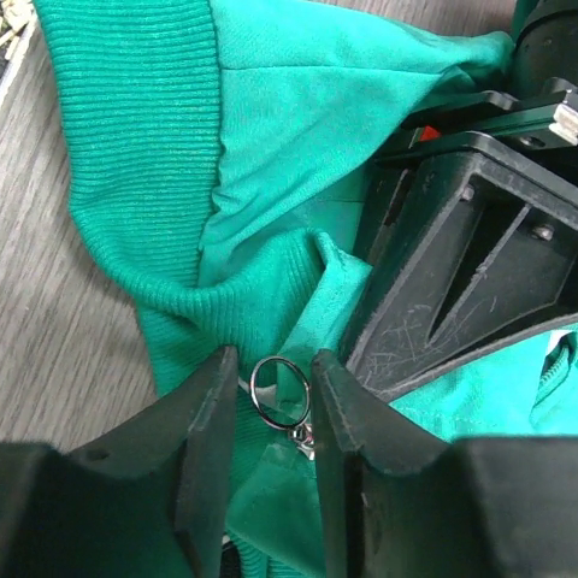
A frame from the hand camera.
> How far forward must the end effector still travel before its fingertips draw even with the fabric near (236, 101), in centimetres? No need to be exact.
4cm.
